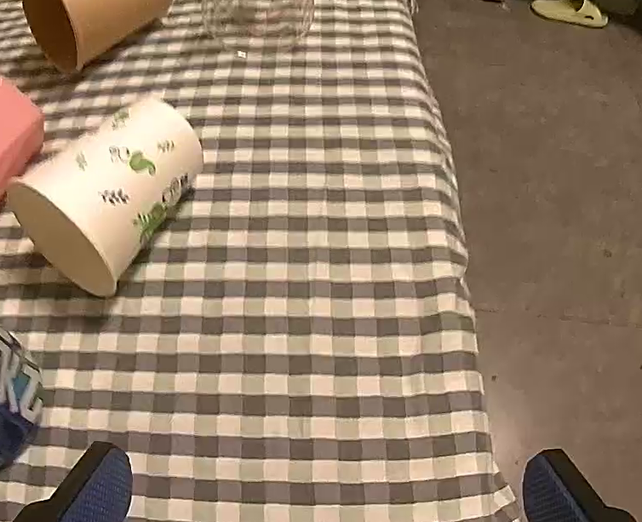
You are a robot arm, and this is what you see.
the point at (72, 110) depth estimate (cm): 31
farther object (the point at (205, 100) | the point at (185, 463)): point at (205, 100)
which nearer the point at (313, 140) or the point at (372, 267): point at (372, 267)
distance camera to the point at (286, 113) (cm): 31
